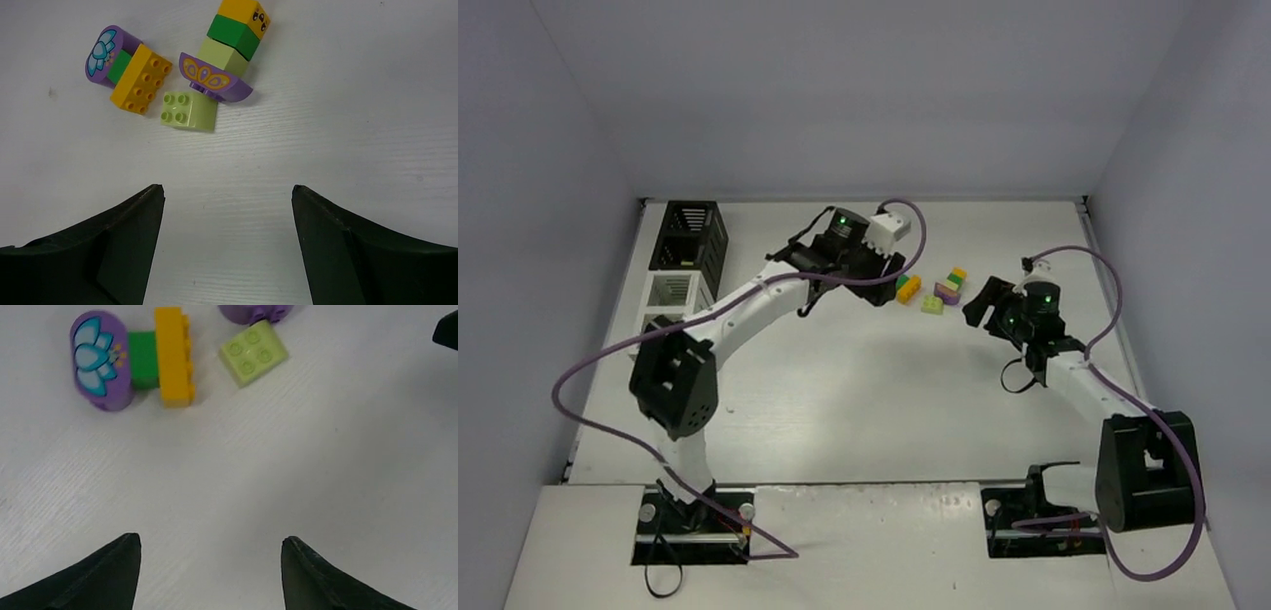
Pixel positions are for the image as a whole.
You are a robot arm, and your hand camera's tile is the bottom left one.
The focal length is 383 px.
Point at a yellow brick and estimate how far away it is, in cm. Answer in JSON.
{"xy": [173, 355], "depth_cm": 25.9}
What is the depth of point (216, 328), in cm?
29.2
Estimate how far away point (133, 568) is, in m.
0.141
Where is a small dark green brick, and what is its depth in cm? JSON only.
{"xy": [141, 358], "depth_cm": 25.8}
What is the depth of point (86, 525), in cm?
28.8
